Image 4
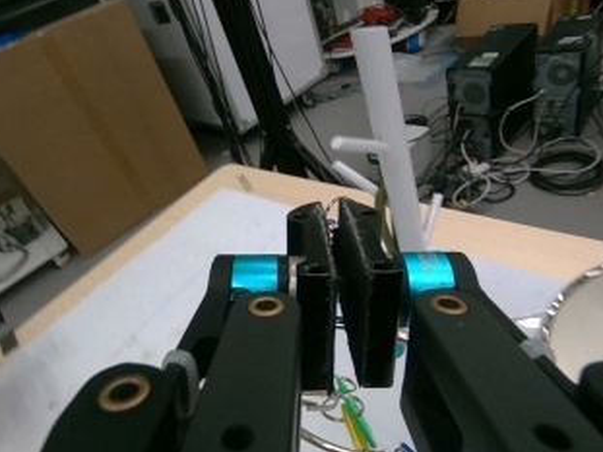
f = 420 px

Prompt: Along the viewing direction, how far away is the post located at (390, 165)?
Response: 0.3 m.

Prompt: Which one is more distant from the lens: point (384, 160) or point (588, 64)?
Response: Point (588, 64) lies farther out.

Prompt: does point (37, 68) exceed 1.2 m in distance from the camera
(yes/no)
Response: yes

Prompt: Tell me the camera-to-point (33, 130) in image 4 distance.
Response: The depth is 1.6 m.

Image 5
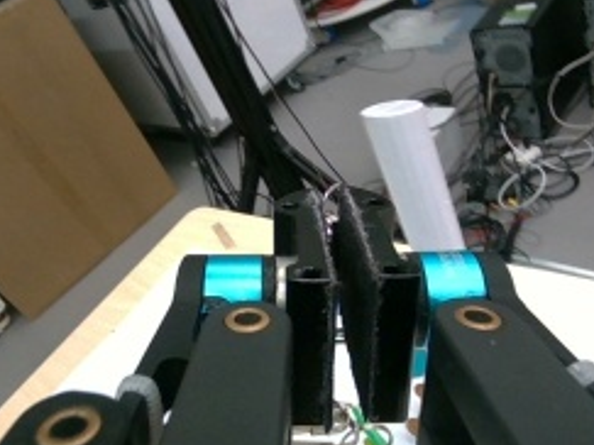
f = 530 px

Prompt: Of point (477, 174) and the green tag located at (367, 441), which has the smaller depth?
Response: The green tag located at (367, 441) is the nearer one.

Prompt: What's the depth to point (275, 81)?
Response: 2.3 m from the camera.

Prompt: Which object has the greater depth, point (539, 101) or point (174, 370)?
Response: Point (539, 101) lies farther out.

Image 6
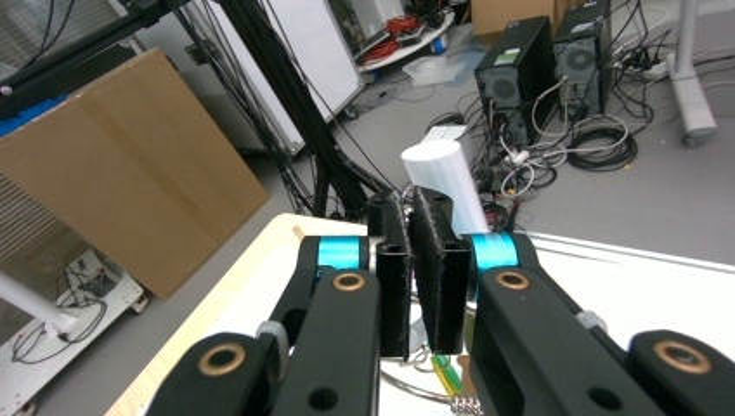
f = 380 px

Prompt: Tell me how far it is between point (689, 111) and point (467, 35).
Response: It's about 1.7 m.

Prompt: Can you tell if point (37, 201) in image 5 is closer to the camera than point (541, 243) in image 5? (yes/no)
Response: no

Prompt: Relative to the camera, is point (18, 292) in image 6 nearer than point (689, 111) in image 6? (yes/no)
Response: no

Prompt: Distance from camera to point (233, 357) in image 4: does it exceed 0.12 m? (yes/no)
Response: no

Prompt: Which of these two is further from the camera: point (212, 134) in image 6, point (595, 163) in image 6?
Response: Point (212, 134) in image 6, by depth.

